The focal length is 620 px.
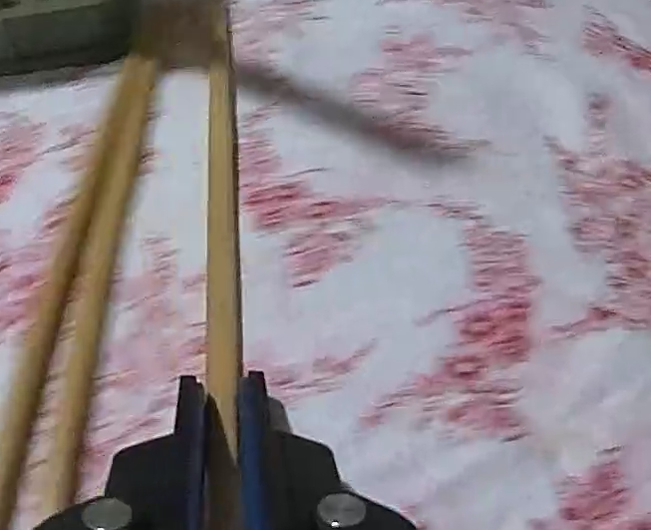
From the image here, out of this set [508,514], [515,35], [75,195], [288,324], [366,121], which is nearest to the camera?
[508,514]

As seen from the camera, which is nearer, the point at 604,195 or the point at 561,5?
the point at 604,195

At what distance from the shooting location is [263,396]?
0.11 meters

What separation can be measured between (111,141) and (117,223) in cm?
3.4

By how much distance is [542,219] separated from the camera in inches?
6.53

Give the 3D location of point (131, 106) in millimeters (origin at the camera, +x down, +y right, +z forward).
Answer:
(-51, -62, 185)

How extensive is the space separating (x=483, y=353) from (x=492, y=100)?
0.310ft

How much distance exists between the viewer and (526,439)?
0.422 feet

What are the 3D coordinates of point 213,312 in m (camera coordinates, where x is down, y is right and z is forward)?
(0.011, -0.026, 0.143)

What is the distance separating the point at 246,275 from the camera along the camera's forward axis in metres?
0.15

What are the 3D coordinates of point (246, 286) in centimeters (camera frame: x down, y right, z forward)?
(0.5, -1.9, 14.9)

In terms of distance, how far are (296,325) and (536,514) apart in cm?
7.1

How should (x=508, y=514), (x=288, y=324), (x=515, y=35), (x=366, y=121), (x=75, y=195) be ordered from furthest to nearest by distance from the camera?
1. (x=515, y=35)
2. (x=366, y=121)
3. (x=75, y=195)
4. (x=288, y=324)
5. (x=508, y=514)

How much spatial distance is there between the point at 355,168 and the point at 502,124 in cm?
5.4

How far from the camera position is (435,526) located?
4.62 inches

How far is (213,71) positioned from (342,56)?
0.149ft

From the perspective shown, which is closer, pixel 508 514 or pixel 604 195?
pixel 508 514

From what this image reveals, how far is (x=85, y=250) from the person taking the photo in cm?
15.3

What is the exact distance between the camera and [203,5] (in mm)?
223

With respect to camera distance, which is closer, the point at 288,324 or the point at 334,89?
the point at 288,324

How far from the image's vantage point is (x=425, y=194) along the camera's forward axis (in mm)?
170

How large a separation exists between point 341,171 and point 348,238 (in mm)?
24

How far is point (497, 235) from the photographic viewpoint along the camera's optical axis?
0.16 metres
